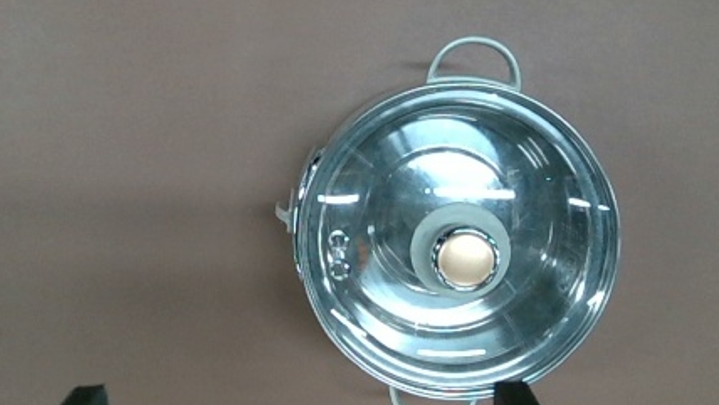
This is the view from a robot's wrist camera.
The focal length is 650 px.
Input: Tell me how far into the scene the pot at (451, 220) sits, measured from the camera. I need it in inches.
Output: 17.8 in
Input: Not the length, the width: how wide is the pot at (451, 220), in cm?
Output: 24.1 cm
